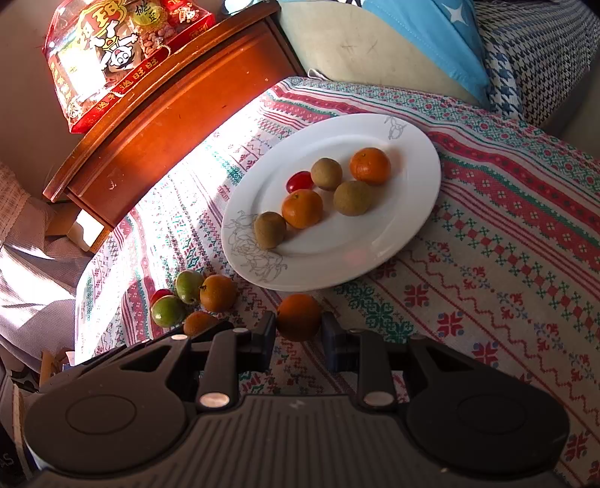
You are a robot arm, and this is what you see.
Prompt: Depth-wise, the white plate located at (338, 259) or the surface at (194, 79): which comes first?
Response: white plate located at (338, 259)

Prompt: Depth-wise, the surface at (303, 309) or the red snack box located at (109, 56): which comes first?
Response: surface at (303, 309)

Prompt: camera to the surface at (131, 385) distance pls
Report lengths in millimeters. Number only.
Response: 55

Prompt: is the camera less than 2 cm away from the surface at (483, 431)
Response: No

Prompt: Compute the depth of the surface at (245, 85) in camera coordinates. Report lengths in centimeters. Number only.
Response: 39.7

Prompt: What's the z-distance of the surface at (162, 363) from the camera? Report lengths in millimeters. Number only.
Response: 68

